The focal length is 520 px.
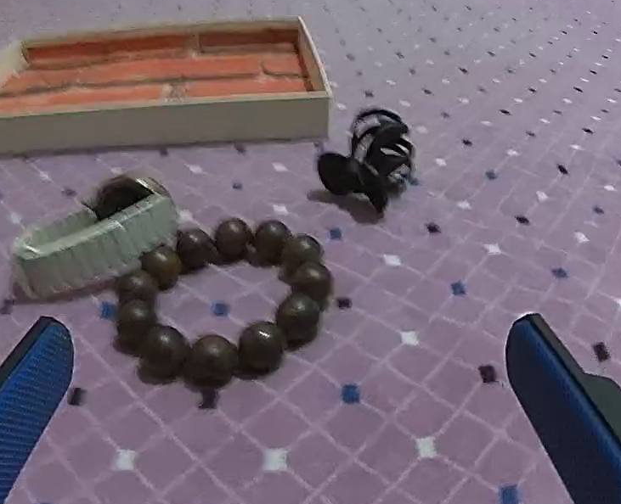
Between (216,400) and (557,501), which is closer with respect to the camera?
(557,501)

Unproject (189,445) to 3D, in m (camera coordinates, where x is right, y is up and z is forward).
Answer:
(-0.042, -0.071, 0.178)

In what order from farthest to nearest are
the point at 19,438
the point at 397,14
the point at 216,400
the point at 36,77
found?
1. the point at 397,14
2. the point at 36,77
3. the point at 216,400
4. the point at 19,438

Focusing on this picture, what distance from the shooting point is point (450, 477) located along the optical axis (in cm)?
16.8

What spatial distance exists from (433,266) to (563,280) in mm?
65

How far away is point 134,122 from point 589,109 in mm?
384

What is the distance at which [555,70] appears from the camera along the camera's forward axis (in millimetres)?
489

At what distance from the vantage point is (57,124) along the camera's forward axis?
0.335 meters

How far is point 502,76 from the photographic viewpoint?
470mm

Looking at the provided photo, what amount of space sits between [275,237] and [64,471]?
142 mm

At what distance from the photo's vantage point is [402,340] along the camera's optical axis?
214mm

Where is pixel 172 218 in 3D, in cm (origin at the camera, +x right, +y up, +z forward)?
(-6.7, 1.6, 24.9)

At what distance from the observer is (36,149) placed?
34.5 centimetres

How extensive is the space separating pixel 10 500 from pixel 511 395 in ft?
0.622

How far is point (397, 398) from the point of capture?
19.3 centimetres

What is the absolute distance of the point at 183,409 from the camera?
189mm

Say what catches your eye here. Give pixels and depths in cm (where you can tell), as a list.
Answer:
- white watch (93, 239): 22.1 cm
- dark wooden bead bracelet (224, 297)
